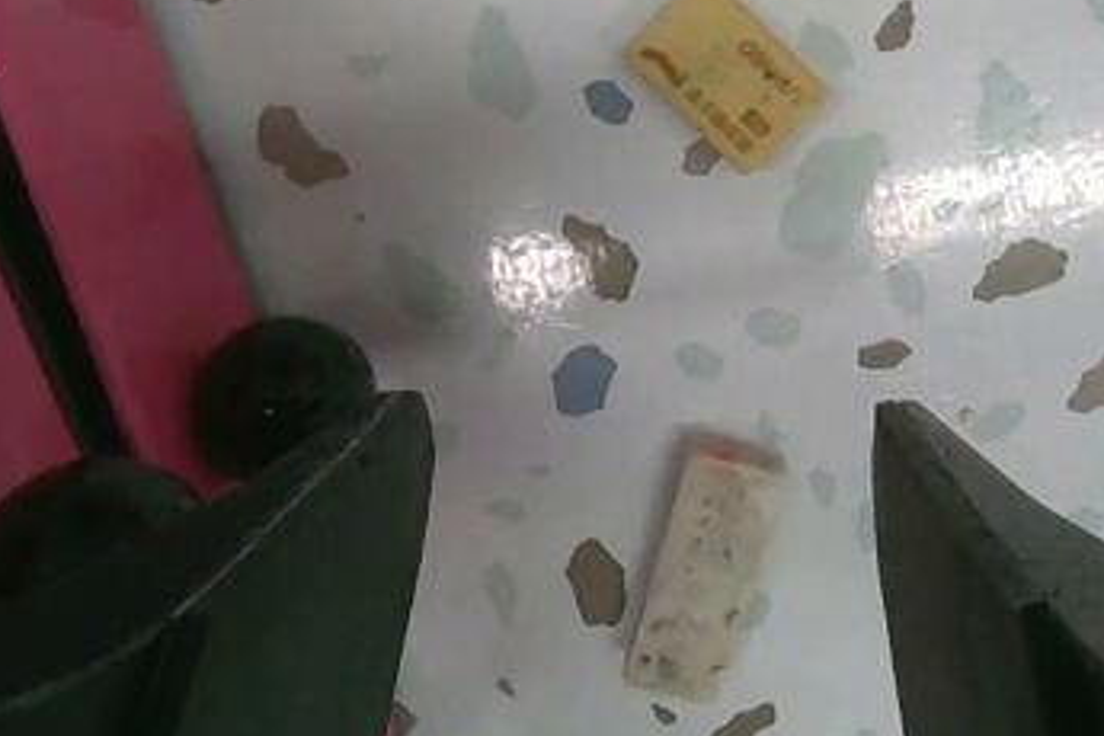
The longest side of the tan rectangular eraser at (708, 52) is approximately 3.2 centimeters.
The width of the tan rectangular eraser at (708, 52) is 2.1 centimeters.
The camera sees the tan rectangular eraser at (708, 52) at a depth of 22.3 centimeters.
